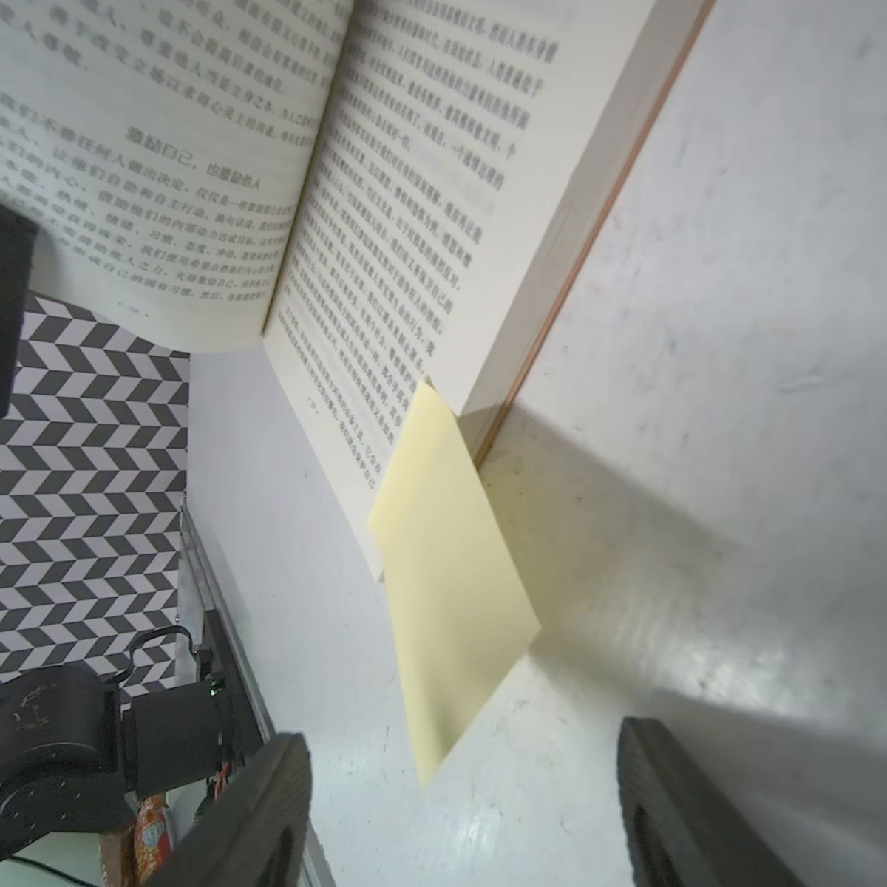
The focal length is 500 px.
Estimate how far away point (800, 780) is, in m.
0.074
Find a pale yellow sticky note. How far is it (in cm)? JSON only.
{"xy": [465, 620], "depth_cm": 11.4}
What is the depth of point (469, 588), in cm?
11.4
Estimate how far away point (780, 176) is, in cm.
7.3
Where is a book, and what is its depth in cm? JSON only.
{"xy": [327, 179], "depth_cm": 18.0}
